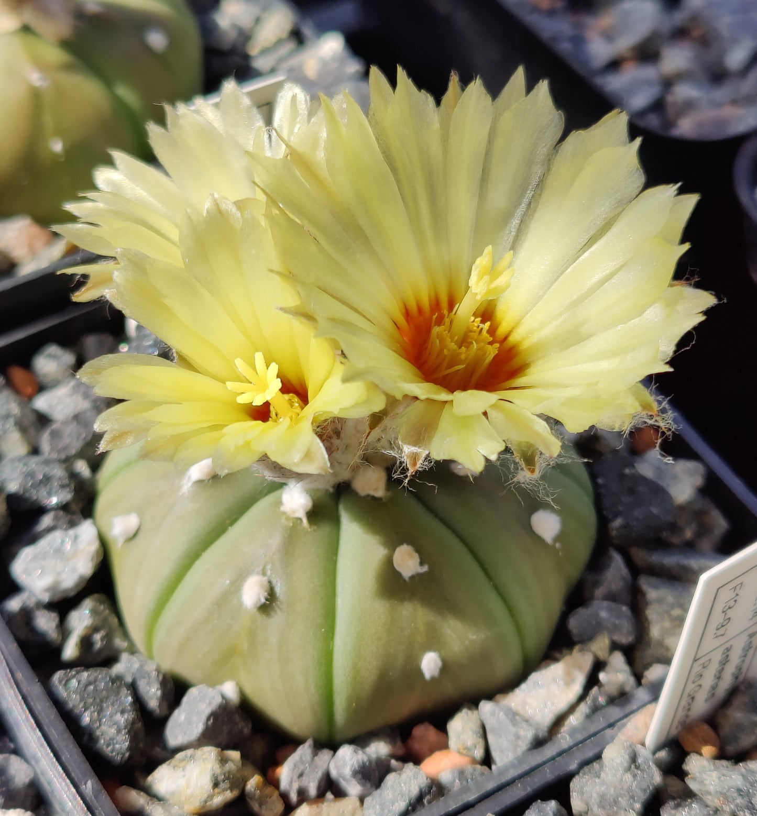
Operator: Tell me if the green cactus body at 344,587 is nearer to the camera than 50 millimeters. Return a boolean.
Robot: False
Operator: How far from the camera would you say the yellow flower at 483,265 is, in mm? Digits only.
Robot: 122
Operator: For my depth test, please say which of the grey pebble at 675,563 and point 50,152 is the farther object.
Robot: point 50,152
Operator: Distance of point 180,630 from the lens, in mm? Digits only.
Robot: 141
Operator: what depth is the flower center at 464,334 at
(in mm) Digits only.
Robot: 128
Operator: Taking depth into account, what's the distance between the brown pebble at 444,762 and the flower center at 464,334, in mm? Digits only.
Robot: 51
